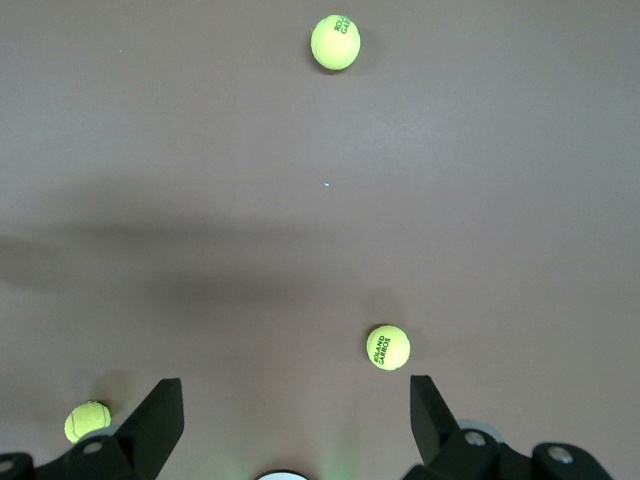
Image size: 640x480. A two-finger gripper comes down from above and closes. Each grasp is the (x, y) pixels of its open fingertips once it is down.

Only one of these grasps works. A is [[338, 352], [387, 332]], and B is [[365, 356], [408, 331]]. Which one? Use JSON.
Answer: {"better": "B", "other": "finger_hits_object"}

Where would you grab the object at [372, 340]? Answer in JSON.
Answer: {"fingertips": [[361, 352], [412, 335]]}

